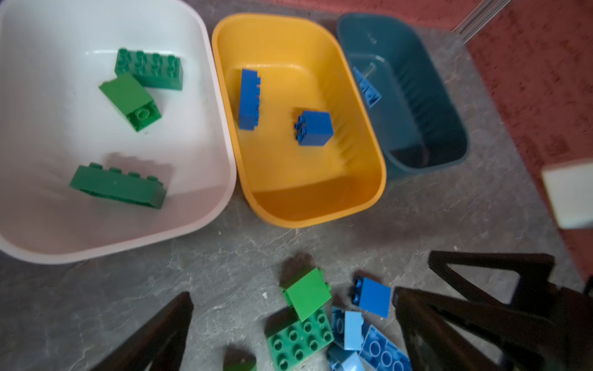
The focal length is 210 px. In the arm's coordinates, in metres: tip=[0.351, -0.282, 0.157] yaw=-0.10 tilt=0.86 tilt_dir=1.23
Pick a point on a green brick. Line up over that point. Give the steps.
Green brick: at (308, 294)
Going straight down, the gripper lands at: (254, 284)
Error right in the picture ≈ 0.050 m
Error up in the picture ≈ -0.008 m
Picture right, in the arm's axes = (cos(yaw), sin(yaw)) = (cos(-0.10), sin(-0.10)) = (0.995, -0.100)
Picture up, in the arm's axes = (-sin(yaw), cos(yaw)) = (0.100, 0.995)
Move = error right × picture right + error up × picture up = 0.050 × (0.995, -0.100) + (-0.008) × (0.100, 0.995) = (0.049, -0.013) m
Goal = tip + move = (0.351, -0.282) + (0.049, -0.013) = (0.400, -0.295) m
Length of the move = √(0.049² + (-0.013)²) = 0.051 m
Lined up before moving (within 0.02 m)? 0.051 ≥ 0.02, so no
